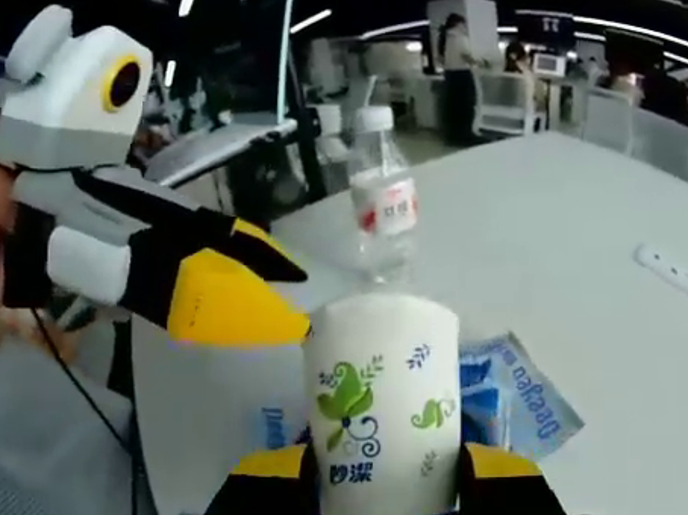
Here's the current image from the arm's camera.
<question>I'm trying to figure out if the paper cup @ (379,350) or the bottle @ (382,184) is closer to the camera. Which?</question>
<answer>The paper cup</answer>
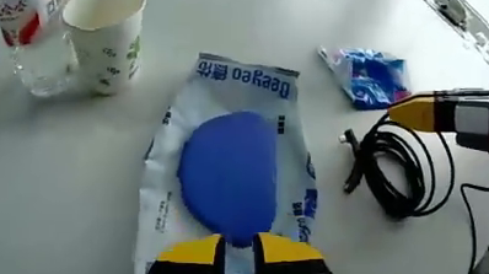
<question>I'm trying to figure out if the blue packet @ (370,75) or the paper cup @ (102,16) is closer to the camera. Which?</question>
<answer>The paper cup</answer>
